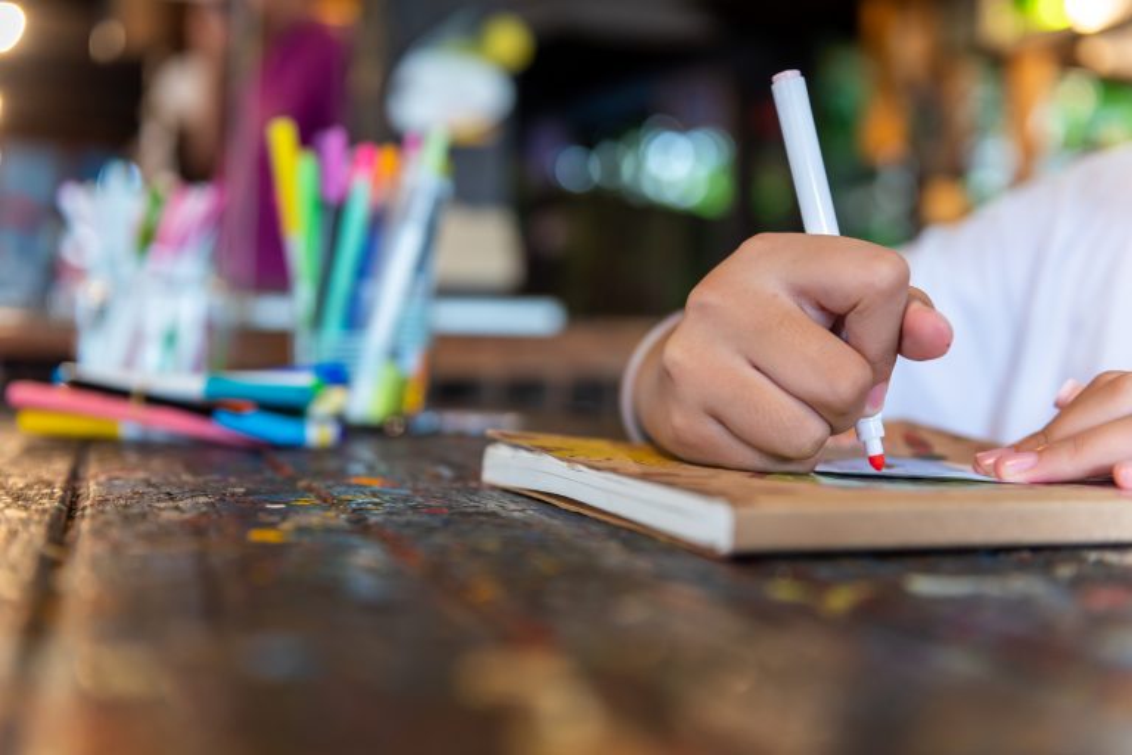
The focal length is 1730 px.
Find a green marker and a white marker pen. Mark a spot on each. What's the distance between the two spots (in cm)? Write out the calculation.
Green marker: at (348, 245), depth ≈ 92.7 cm
White marker pen: at (815, 204), depth ≈ 62.7 cm
Difference in the image plane ≈ 20.8 cm
Depth difference = 92.7 - 62.7 = 30.0 cm
Straight-line distance = sqrt(difference in the image plane^2 + depth difference^2) = sqrt(20.8^2 + 30.0^2) = 36.5 cm
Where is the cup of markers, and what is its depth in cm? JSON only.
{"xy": [361, 260], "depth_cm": 94.5}
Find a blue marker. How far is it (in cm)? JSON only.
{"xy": [201, 387], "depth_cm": 80.8}
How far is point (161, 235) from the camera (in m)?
0.95
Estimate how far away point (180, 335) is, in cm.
92.5
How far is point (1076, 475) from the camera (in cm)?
61.9
